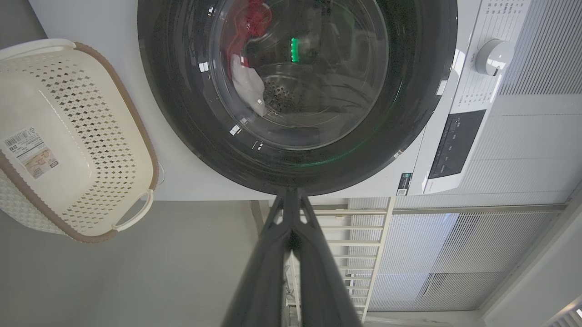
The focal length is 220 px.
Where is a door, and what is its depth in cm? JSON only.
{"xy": [182, 114], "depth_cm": 37.8}
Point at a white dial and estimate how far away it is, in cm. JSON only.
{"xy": [493, 55], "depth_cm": 32.2}
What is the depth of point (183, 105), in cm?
37.1
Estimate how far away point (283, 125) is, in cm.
47.0
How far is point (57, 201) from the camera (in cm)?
38.9
